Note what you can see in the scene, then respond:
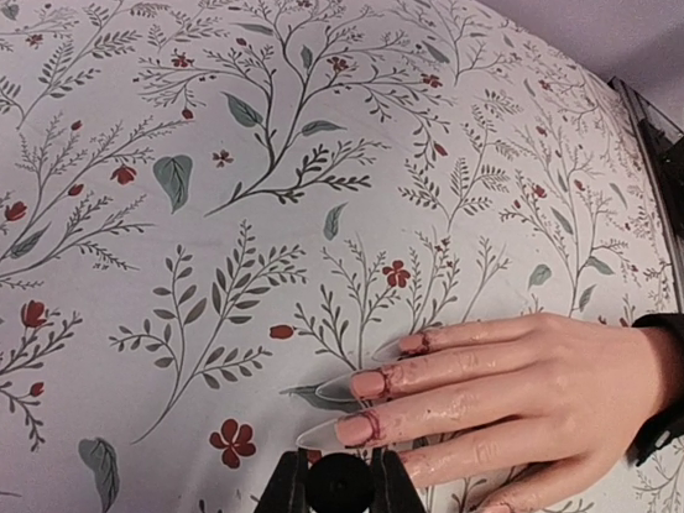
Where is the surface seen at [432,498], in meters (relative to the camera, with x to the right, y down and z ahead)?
(0.036, 0.096, 0.146)

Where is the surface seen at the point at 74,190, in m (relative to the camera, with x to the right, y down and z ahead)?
(-0.123, -0.030, 0.165)

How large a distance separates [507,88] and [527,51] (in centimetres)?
12.9

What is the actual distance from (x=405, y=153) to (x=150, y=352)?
17.5cm

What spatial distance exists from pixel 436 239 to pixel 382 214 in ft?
0.100

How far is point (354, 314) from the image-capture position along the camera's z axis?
17.9cm

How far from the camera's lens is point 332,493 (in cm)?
7.6

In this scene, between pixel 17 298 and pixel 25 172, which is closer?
pixel 17 298

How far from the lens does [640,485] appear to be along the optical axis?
17.4cm

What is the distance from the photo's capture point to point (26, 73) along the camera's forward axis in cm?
19.0

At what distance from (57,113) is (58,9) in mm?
128

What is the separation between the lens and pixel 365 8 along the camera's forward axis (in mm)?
333

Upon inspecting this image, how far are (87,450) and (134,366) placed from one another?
0.120 ft

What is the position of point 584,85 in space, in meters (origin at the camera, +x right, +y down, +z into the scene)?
(0.290, -0.204, 0.419)

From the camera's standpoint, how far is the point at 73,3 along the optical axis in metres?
0.234

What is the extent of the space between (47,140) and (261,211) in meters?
0.121

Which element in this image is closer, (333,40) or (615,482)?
(615,482)

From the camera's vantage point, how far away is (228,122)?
0.698 ft

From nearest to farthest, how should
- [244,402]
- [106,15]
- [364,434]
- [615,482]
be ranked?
[364,434] → [244,402] → [615,482] → [106,15]

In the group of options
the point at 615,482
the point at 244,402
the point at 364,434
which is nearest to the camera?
the point at 364,434

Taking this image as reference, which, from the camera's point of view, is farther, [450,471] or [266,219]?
[266,219]

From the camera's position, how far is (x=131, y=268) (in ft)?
0.517

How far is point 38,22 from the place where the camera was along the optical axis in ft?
0.702
